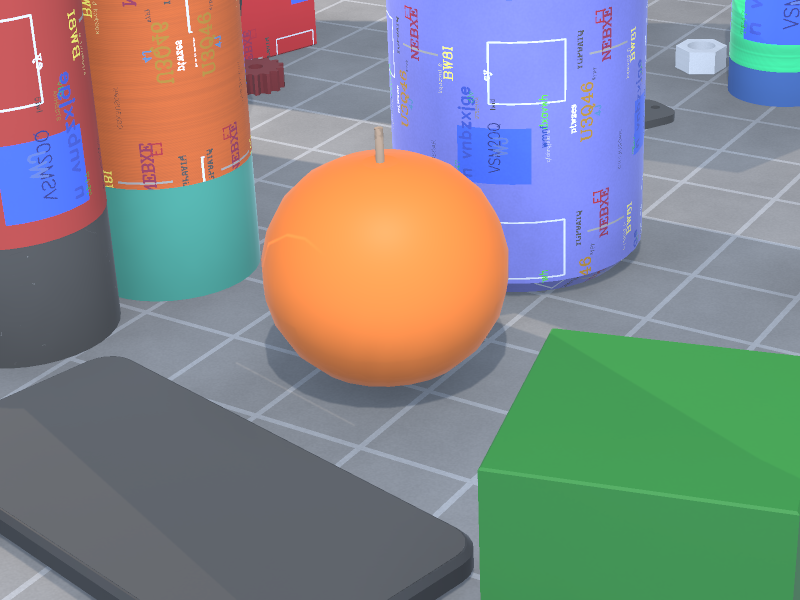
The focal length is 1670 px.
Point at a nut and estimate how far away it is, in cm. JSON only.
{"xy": [700, 56], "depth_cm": 73.2}
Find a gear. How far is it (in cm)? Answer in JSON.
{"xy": [264, 76], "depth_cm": 73.2}
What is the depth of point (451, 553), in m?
0.404
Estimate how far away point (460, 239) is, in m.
0.463
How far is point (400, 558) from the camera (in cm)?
40.3
